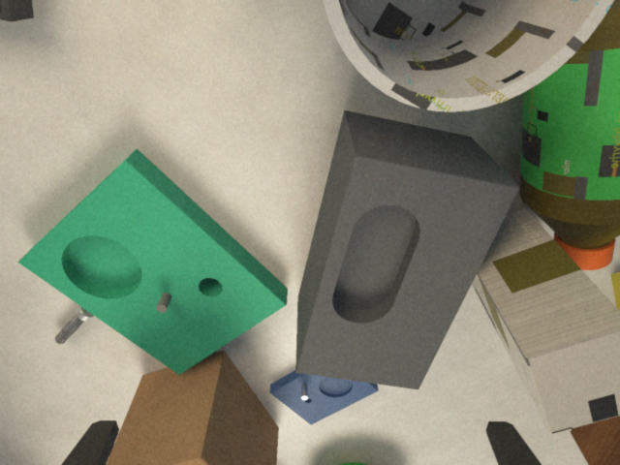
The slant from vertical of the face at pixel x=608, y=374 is 90 degrees.
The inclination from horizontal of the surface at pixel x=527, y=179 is 89 degrees.
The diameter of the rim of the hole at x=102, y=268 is 50 millimetres.
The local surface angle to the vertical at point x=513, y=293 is 0 degrees.
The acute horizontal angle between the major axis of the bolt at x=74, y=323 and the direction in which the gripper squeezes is 46 degrees.
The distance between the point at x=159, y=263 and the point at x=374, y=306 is 137 millimetres.
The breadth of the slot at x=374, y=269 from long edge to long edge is 33 millimetres.
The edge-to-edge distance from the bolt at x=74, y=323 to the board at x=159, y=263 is 10 millimetres.
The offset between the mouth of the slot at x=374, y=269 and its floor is 10 millimetres.
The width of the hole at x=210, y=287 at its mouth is 16 millimetres.
